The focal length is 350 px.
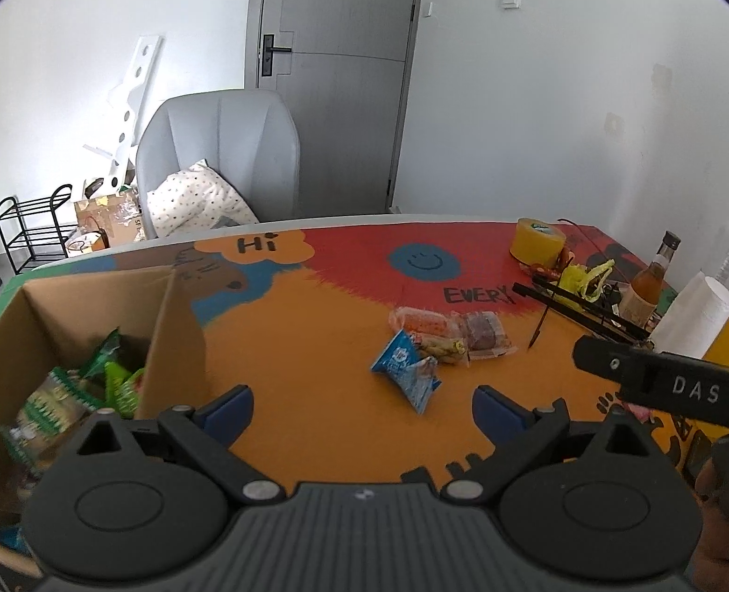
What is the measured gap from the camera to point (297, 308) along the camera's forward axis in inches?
14.04

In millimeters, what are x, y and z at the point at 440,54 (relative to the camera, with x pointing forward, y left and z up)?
(1340, -362, 1158)

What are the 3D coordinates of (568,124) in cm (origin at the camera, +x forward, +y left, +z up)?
(77.0, -57.4, 48.7)

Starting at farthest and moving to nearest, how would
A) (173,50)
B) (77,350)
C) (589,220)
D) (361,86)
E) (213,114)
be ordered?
(361,86) → (173,50) → (213,114) → (589,220) → (77,350)

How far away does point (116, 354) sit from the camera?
0.707ft

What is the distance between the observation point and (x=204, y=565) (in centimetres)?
3.6

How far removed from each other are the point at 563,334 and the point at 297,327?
0.30m

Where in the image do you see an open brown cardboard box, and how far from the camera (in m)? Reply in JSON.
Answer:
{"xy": [174, 329], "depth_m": 0.194}

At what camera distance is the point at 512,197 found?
1079 mm

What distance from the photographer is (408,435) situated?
251 millimetres

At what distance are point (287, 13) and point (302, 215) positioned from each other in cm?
121.6

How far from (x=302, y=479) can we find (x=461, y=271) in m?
0.33

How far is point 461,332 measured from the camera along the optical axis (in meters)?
0.33

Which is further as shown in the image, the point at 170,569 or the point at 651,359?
the point at 651,359

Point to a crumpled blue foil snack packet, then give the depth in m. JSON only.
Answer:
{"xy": [410, 371], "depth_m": 0.265}

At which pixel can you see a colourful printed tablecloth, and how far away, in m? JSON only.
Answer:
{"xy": [321, 329], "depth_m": 0.334}

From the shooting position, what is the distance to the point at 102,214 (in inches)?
52.55

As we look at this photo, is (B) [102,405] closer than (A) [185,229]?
Yes

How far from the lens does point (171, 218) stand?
2.600ft

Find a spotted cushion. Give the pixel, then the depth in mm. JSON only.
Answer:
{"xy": [195, 199], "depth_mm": 820}

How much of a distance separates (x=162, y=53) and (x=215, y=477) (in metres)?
1.99

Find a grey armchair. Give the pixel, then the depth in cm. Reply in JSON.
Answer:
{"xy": [228, 147], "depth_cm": 90.1}
